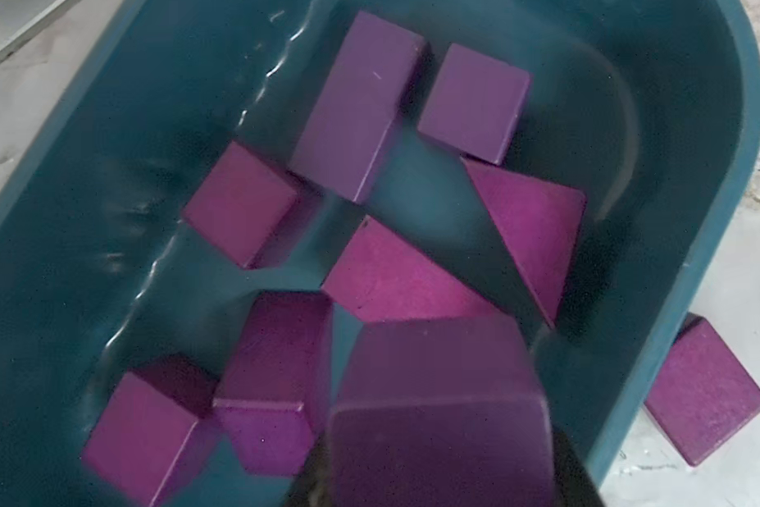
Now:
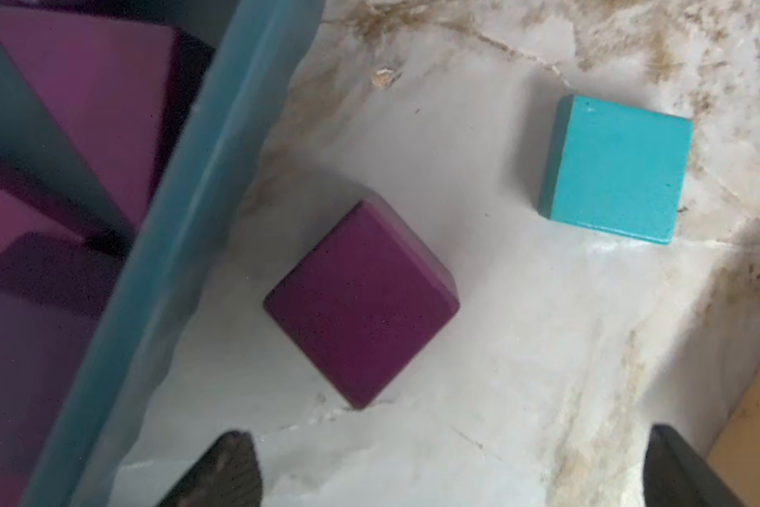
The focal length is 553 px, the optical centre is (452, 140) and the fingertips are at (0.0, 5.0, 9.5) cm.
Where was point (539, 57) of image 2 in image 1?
out of view
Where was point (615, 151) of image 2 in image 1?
out of view
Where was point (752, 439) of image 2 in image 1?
out of view
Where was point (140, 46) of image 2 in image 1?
[563, 201]
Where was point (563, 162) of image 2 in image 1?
out of view
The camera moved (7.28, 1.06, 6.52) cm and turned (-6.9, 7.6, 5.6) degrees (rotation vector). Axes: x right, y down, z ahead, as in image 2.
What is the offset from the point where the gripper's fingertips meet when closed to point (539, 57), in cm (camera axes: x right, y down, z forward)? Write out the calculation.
Match in image 1: out of view, so can't triangulate
Estimated depth ~ 14.2 cm
Right of the camera = (x - centre x) * depth / focal length = (539 - 452) * 14.2 / 553 = 2.2 cm
Down from the camera = (y - centre y) * depth / focal length = (57 - 140) * 14.2 / 553 = -2.1 cm
Offset = (right, down, depth) - fingertips = (2.2, -2.1, 14.2) - (0.0, 5.0, 9.5) = (2.2, -7.1, 4.7) cm
If I closed now, would that point be between the fingertips? no
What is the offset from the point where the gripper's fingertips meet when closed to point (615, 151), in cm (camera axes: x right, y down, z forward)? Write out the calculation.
Match in image 1: out of view, so can't triangulate
Estimated depth ~ 12.8 cm
Right of the camera = (x - centre x) * depth / focal length = (615 - 452) * 12.8 / 553 = 3.8 cm
Down from the camera = (y - centre y) * depth / focal length = (151 - 140) * 12.8 / 553 = 0.3 cm
Offset = (right, down, depth) - fingertips = (3.8, 0.3, 12.8) - (0.0, 5.0, 9.5) = (3.8, -4.7, 3.3) cm
If I closed now, would that point be between the fingertips? no
